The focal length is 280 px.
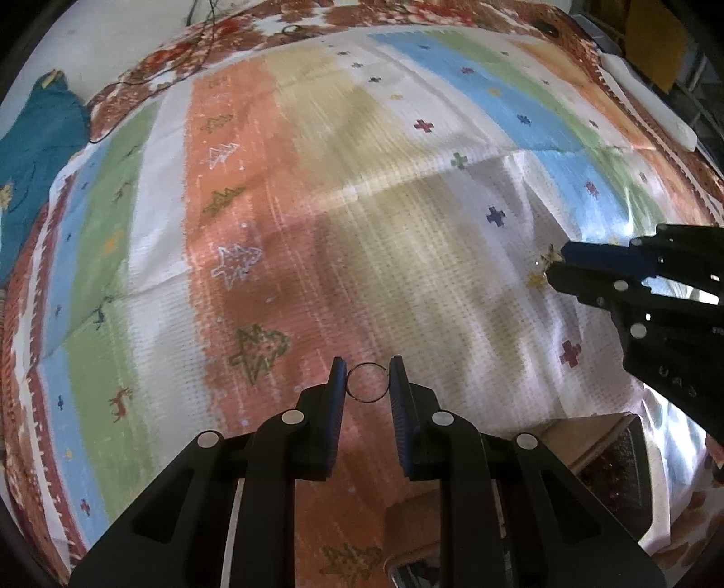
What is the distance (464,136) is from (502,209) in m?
0.09

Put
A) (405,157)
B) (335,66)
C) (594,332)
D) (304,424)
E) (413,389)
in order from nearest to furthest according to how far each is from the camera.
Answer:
1. (304,424)
2. (413,389)
3. (594,332)
4. (405,157)
5. (335,66)

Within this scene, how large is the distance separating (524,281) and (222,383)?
0.696 feet

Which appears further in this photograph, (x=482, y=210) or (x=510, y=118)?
(x=510, y=118)

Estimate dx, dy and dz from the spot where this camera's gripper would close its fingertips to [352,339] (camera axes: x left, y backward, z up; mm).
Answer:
(8, -35, 10)

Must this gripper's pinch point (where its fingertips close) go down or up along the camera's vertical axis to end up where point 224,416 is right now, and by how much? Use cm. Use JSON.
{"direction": "down", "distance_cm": 3.8}

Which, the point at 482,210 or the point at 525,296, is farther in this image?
the point at 482,210

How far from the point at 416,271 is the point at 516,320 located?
0.249ft

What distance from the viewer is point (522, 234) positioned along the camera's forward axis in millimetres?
183

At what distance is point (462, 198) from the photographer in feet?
0.63

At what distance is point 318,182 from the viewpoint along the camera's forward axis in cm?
20.1

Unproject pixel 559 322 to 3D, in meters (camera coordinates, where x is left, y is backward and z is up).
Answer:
(-0.136, -0.161, -0.017)

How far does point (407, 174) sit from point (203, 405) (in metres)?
0.22

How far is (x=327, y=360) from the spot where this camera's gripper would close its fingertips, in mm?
38

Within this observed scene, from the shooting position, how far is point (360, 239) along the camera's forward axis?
0.19 metres

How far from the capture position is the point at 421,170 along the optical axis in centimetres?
20.1

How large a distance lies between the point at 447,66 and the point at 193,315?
427 millimetres

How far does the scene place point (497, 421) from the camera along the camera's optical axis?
0.14 metres

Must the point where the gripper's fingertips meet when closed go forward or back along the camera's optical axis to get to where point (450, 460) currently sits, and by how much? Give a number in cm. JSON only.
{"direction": "back", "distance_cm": 7.2}

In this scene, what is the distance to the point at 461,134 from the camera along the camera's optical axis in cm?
21.8

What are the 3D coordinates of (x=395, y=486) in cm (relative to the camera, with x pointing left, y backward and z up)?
(-1.7, -13.5, -11.0)

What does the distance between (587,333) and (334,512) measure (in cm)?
20.7

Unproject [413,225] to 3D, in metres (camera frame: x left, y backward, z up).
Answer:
(-0.033, -0.187, 0.051)

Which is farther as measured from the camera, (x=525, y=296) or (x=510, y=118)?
(x=510, y=118)

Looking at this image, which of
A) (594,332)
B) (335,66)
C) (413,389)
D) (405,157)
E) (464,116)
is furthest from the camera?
(335,66)

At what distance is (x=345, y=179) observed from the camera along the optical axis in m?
0.20

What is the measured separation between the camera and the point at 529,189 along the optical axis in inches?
7.68
